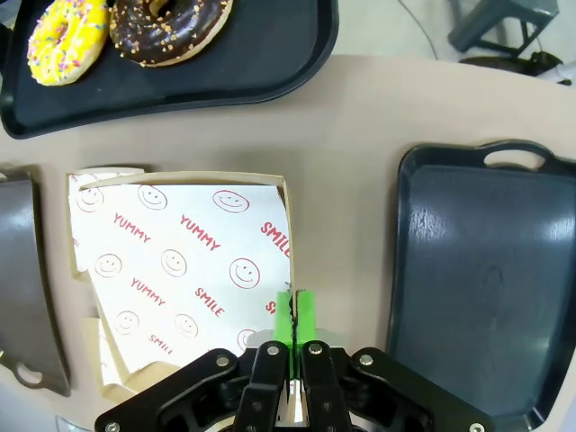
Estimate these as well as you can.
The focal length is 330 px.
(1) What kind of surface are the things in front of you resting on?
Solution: A beige tabletop
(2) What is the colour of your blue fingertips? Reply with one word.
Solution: Green
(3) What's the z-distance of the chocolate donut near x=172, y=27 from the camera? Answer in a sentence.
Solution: In camera coordinates, the chocolate donut near x=172, y=27 has a depth of 0.29 metres.
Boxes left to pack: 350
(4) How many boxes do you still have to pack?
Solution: There are 350 boxes left to pack.
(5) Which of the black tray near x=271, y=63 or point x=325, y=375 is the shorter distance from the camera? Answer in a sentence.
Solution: Of the two, the black tray near x=271, y=63 and point x=325, y=375, the one nearest the camera is point x=325, y=375.
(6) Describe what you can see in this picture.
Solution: Your gripper is at the edge of an open box lined with printed paper, with dark trays around it and two decorated donuts on one of them.
